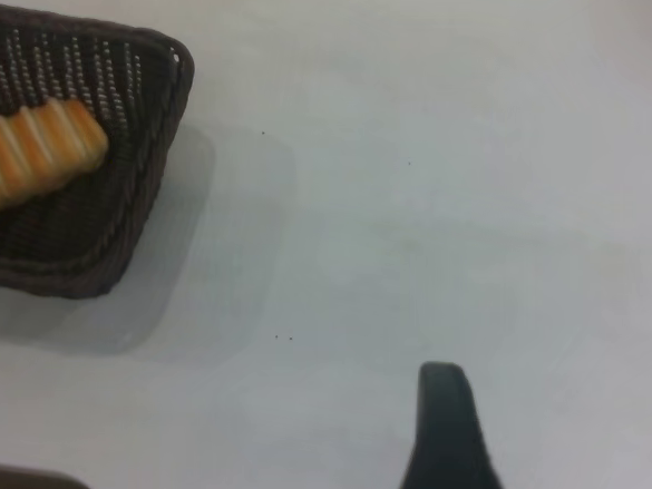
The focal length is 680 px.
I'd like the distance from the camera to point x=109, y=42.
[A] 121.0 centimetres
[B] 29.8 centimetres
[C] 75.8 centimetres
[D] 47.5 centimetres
D
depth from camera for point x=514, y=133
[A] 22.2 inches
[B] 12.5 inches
A
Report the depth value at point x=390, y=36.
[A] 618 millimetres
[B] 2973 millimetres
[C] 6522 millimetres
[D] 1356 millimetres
A
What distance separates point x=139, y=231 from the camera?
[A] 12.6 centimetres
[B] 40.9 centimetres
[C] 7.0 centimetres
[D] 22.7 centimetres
B
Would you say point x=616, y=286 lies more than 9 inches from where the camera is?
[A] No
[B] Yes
B
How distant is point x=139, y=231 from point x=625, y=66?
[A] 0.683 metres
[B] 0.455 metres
B
